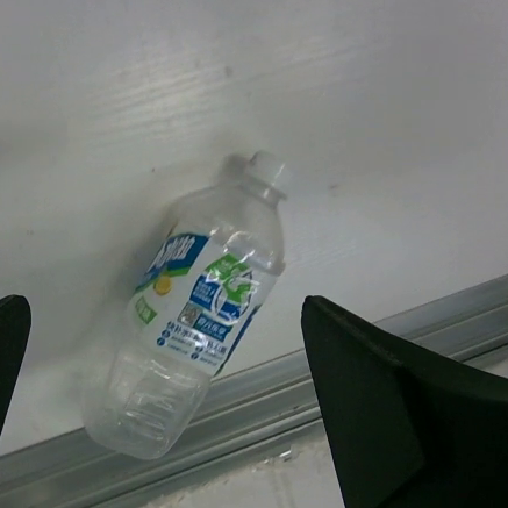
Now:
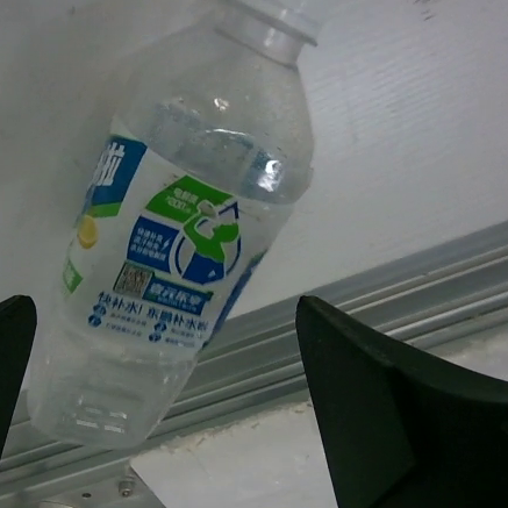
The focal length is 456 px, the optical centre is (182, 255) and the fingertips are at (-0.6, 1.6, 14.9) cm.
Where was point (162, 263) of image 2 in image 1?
[208, 304]
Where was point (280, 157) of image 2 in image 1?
[271, 250]
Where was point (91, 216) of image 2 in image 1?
[167, 276]
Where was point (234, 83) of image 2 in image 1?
[249, 212]
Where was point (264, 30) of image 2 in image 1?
[263, 190]
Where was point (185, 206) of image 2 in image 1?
[226, 270]
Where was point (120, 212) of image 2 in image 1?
[189, 272]
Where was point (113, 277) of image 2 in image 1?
[178, 311]
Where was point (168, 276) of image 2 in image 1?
[210, 313]
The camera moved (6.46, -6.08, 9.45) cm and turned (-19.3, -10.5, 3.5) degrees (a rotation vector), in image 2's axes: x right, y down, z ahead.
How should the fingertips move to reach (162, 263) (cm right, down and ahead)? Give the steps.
Same point in image 1: (208, 304)
Lens distortion: small
Without the rotation = (208, 304) rotated by (19.3, 10.5, -3.5) degrees = (294, 143)
Shift in x = 294 - 162 = 132 px
Pixels from centre = 294 - 182 = 112 px
Depth = (focal length * move right - pixels from centre * move ahead) / shift = (456 * 6.46 - 112 * 9.45) / 132 = (2945.76 - 1058.4) / 132 = 1887.36 / 132 = 14.3 cm
Right of the camera = (x - centre x) * depth / focal length = (162 - 182) * 14.3 / 456 = -0.6 cm
Down from the camera = (y - centre y) * depth / focal length = (263 - 255) * 14.3 / 456 = 0.3 cm
From the fingertips = (right, down, depth) - fingertips = (-0.6, 0.3, 14.3) - (-0.6, 1.6, 14.9) = (0.0, -1.3, -0.6) cm
Would the fingertips close on that exact spot? maybe
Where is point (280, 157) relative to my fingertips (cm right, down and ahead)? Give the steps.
Same point in image 1: (271, 250)
Lens distortion: small
Without the rotation = (271, 250) rotated by (19.3, 10.5, -3.5) degrees = (367, 75)
Shift in x = 367 - 280 = 87 px
Pixels from centre = 367 - 182 = 185 px
Depth = (focal length * move right - pixels from centre * move ahead) / shift = (456 * 6.46 - 185 * 9.45) / 87 = (2945.76 - 1748.25) / 87 = 1197.51 / 87 = 13.8 cm
Right of the camera = (x - centre x) * depth / focal length = (280 - 182) * 13.8 / 456 = 3.0 cm
Down from the camera = (y - centre y) * depth / focal length = (157 - 255) * 13.8 / 456 = -3.0 cm
From the fingertips = (right, down, depth) - fingertips = (3.0, -3.0, 13.8) - (-0.6, 1.6, 14.9) = (3.6, -4.6, -1.1) cm
Would the fingertips close on that exact spot? no
